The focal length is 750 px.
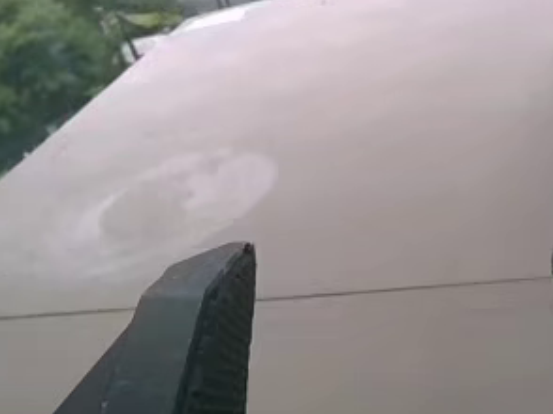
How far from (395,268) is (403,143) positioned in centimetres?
9.8

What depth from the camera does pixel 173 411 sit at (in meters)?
0.065

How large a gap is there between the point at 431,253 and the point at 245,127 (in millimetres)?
192

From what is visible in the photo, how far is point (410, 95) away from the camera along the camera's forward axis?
0.377 m

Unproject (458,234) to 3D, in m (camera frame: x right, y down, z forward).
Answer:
(0.064, 0.010, 0.256)

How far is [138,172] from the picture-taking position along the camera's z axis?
0.414 meters

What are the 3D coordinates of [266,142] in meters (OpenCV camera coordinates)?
(-0.005, -0.034, 0.389)

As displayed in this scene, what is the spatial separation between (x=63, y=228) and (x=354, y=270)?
0.182 meters

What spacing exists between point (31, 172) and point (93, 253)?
0.152 metres

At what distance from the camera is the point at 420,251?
25.4cm

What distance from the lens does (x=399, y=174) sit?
0.310 meters

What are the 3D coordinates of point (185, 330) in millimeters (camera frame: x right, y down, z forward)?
(-9, 12, 74)

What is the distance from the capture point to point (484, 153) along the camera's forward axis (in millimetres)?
303

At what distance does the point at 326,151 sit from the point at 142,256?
0.323 feet

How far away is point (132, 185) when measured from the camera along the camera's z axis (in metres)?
0.400

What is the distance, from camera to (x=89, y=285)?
32.1cm

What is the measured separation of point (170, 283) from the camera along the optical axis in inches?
3.35
